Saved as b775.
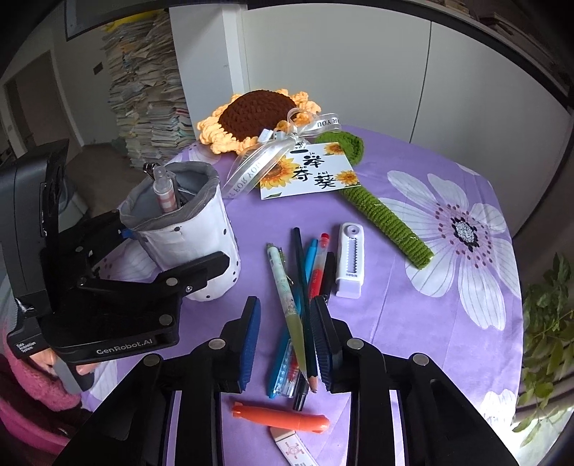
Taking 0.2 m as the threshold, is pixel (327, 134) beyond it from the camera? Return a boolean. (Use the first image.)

True

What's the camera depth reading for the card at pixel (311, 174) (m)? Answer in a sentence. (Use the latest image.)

It's about 0.239 m away.

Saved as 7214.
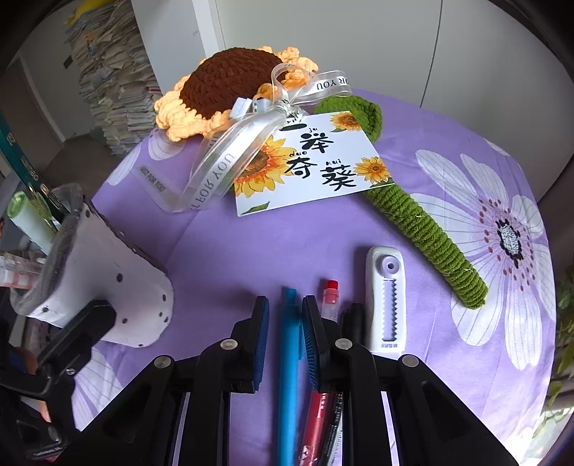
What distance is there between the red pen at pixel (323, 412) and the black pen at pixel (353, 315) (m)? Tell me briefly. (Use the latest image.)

Close to 0.059 m.

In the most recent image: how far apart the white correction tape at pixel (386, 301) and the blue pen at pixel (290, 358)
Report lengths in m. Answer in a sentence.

They're about 0.063 m apart.

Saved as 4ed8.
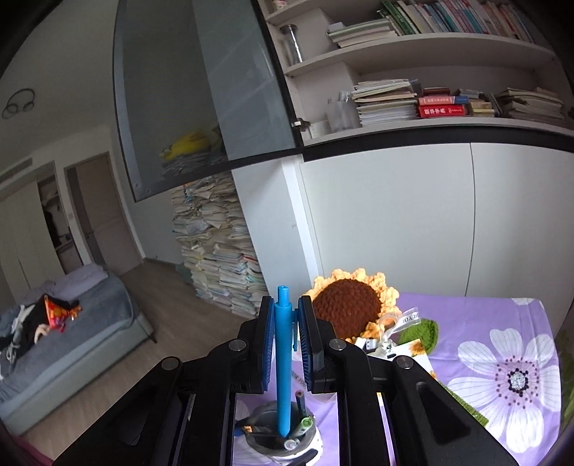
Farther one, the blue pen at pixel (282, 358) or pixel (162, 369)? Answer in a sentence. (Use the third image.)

The blue pen at pixel (282, 358) lies farther out.

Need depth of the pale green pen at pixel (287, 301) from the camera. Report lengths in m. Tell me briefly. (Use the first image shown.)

Approximately 0.162 m.

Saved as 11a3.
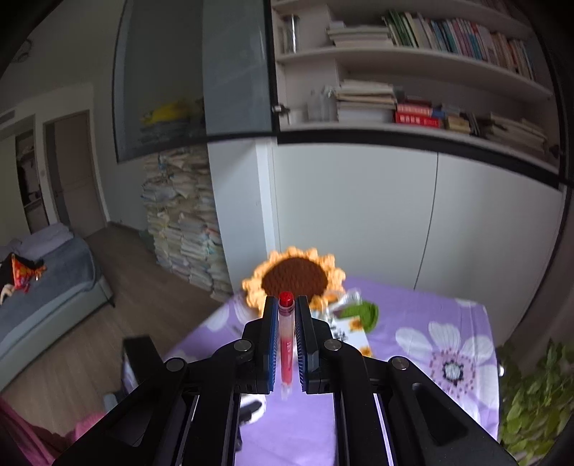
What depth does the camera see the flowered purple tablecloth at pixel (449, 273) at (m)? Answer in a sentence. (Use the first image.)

The flowered purple tablecloth at pixel (449, 273) sits about 0.186 m away.

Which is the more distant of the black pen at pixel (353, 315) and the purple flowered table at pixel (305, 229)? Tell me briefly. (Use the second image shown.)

The purple flowered table, I'd say.

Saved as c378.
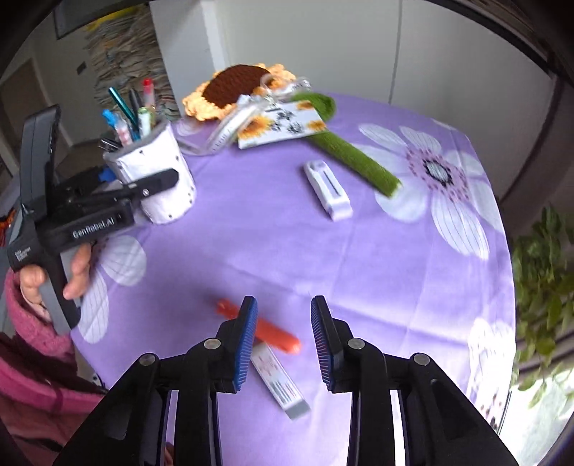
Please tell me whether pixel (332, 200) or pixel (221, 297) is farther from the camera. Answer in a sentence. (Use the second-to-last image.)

Pixel (221, 297) is further.

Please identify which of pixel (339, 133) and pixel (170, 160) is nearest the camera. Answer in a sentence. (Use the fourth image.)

Pixel (339, 133) is closer to the camera.

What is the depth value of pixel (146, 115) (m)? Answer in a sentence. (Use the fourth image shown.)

The depth is 0.321 m.

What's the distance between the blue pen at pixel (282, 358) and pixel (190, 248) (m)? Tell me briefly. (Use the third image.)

Around 1.445 m.

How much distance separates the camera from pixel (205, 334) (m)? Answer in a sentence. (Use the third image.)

It's about 1.232 m away.

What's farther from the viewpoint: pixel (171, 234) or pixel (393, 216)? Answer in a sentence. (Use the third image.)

That's pixel (171, 234).

